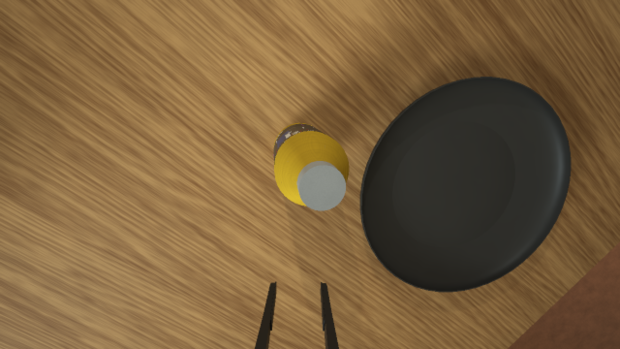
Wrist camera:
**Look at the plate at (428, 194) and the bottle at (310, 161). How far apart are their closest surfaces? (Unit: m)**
0.044m

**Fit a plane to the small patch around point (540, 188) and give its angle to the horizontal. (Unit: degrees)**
22 degrees

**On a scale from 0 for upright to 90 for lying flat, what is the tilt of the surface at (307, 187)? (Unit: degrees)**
90 degrees

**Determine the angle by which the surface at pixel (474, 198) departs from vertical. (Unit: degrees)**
90 degrees

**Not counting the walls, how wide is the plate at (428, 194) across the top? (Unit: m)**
0.263m

